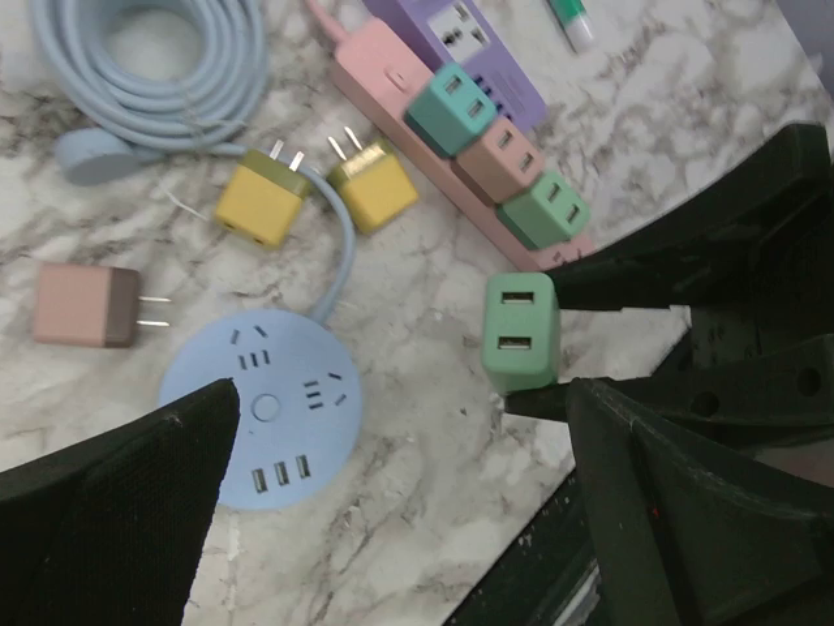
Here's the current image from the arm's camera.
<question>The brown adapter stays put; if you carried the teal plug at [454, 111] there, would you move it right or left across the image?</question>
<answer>left</answer>
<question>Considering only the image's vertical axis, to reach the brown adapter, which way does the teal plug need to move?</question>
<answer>down</answer>
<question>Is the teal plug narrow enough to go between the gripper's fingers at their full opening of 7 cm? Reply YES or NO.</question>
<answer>YES</answer>
